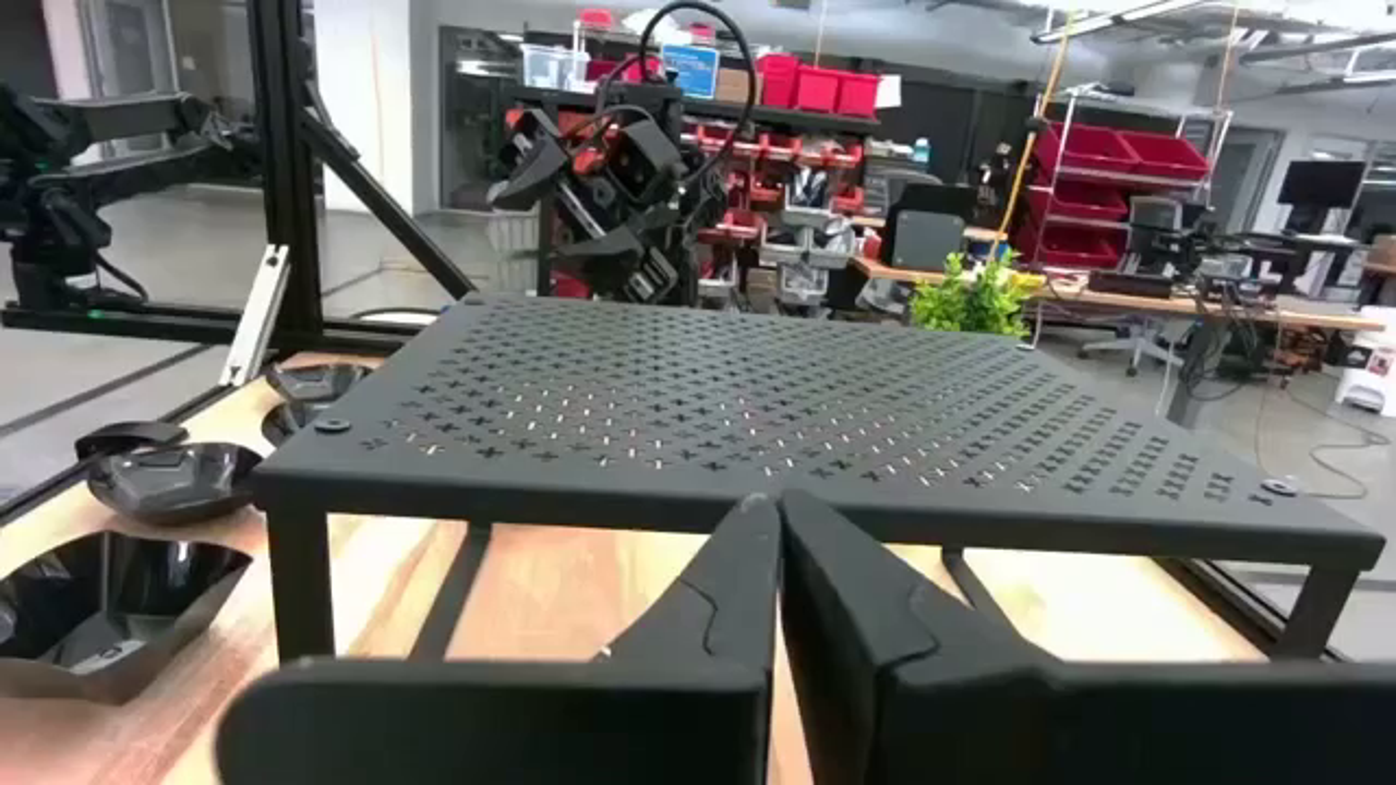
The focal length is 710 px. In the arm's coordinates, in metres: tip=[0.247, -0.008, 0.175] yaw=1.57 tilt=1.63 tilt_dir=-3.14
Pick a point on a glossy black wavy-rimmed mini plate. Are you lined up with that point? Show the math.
Glossy black wavy-rimmed mini plate: at (118, 596)
Going straight down, the gripper lands at: (739, 728)
Gap right in the image ≈ -0.273 m
Gap up in the image ≈ 0.190 m
Image right, in the arm's axes = (cos(yaw), sin(yaw)) = (cos(1.57), sin(1.57)) = (0.001, 1.000)
Image up, in the arm's axes = (-sin(yaw), cos(yaw)) = (-1.000, 0.001)
Move = gap right × image right + gap up × image up = -0.273 × (0.001, 1.000) + 0.190 × (-1.000, 0.001) = (-0.190, -0.273) m
Goal = tip + move = (0.247, -0.008) + (-0.190, -0.273) = (0.057, -0.281) m
Distance to move = √((-0.190)² + (-0.273)²) = 0.333 m
Lined up (within 0.02 m)? 0.333 ≥ 0.02, so no
